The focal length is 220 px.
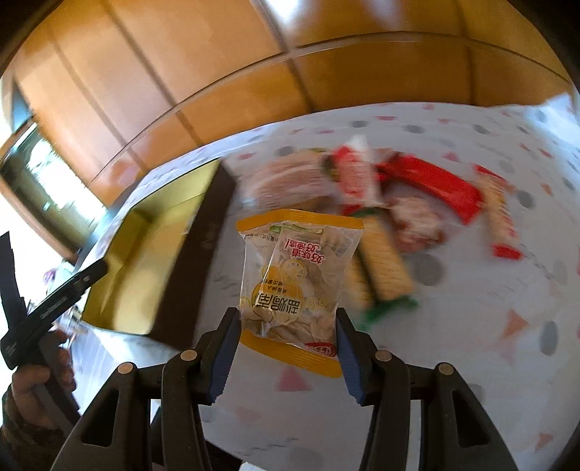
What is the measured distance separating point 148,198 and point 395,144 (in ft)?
1.524

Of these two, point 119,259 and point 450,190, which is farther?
point 119,259

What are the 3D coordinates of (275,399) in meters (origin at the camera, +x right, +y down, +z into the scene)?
(-0.008, 0.114, 0.147)

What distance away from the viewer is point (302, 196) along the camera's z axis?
0.687 ft

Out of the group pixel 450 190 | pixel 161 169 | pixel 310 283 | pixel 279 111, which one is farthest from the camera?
pixel 161 169

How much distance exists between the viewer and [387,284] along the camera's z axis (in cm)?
15.1

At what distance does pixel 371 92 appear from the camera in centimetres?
36.3

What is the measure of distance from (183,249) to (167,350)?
11.7cm

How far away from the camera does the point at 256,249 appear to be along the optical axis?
12.5 cm

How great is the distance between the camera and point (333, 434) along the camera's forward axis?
116 millimetres

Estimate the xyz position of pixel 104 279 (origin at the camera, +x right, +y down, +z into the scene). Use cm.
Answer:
(-35.2, 5.3, 32.7)

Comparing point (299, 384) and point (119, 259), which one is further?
point (119, 259)

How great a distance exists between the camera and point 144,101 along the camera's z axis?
0.494 metres

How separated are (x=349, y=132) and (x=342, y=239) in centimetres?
30.4

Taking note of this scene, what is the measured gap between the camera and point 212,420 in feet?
0.489

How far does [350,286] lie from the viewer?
0.163m

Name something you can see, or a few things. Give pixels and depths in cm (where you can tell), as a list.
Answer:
- yellow-edged snack packet (295, 275): 11.5 cm
- gold tin (120, 268): 36.6 cm
- tabletop (483, 338)

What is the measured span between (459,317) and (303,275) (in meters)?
0.130
